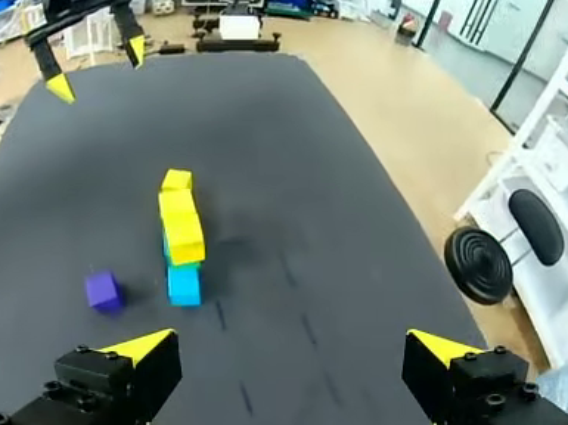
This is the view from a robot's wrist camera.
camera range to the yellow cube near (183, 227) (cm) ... 24.7
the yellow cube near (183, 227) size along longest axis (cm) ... 4.3
